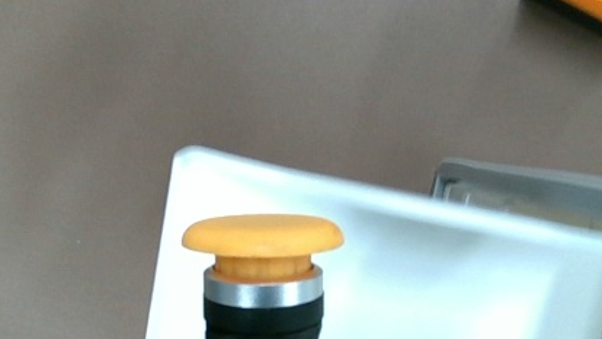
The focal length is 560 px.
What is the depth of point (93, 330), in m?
0.476
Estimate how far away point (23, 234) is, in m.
0.463
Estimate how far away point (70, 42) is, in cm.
43.7
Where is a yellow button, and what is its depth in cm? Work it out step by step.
Pixel: (259, 248)
Opposite edges: (188, 248), (335, 248)
Size in the image = 335 − 188 = 147 px
Physical size ≈ 3.5 cm
Distance = focal length × physical size / size in the image = 560 × 3.5 / 147 = 13.3 cm
